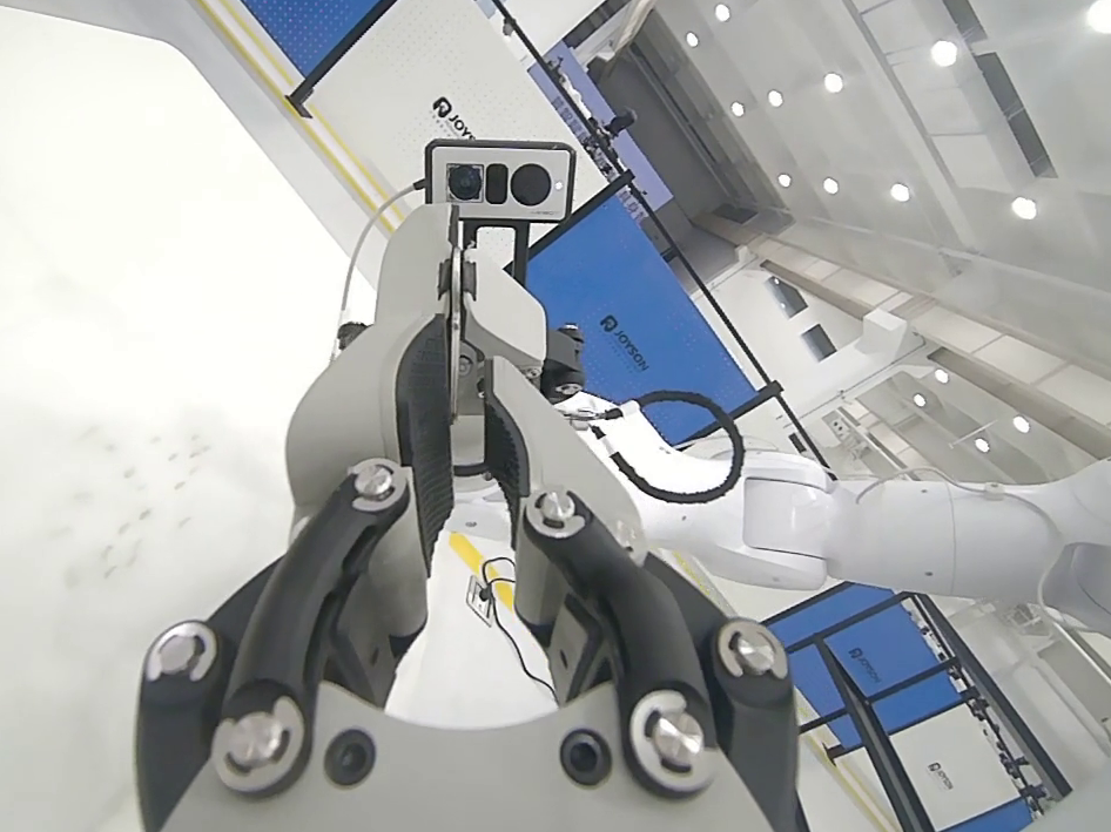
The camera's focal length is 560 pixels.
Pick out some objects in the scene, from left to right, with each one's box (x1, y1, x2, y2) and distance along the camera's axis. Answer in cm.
- blue partition panel: [527, 201, 756, 444], 313.7 cm
- blue partition panel: [769, 586, 962, 748], 360.8 cm

